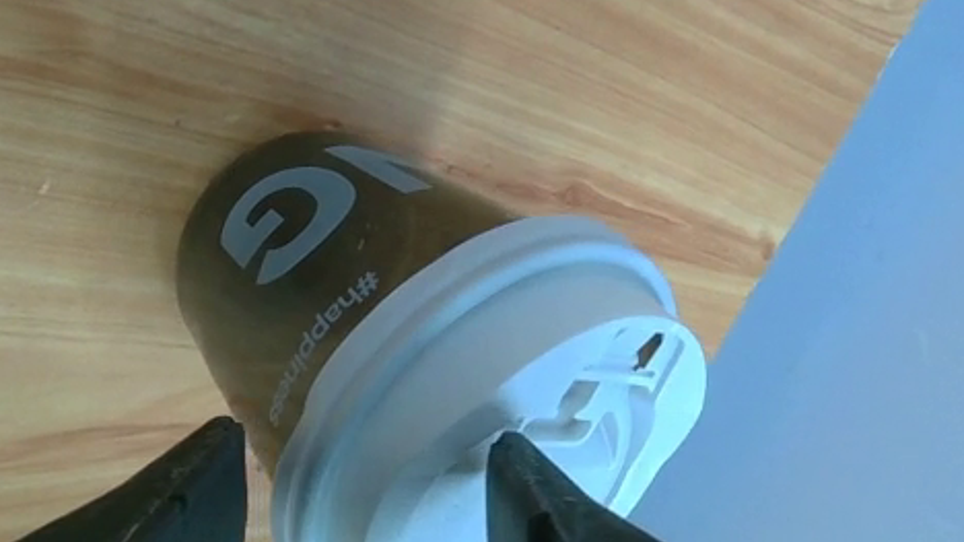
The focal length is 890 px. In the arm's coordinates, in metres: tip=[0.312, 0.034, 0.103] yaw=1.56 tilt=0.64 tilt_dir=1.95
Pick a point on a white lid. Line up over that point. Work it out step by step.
White lid: pixel (526, 341)
Spot straight below the gripper: (363, 433)
Offset right in the picture ≈ 0.023 m
Offset up in the picture ≈ 0.018 m
Picture right, in the arm's axes = (cos(yaw), sin(yaw)) = (cos(1.56), sin(1.56)) = (0.011, 1.000)
Picture up, in the arm's axes = (-sin(yaw), cos(yaw)) = (-1.000, 0.011)
Move = offset right × picture right + offset up × picture up = 0.023 × (0.011, 1.000) + 0.018 × (-1.000, 0.011) = (-0.018, 0.023) m
Goal = tip + move = (0.312, 0.034) + (-0.018, 0.023) = (0.294, 0.057) m
Distance to move = √((-0.018)² + 0.023²) = 0.029 m
Lined up before moving (within 0.02 m)? 0.029 ≥ 0.02, so no
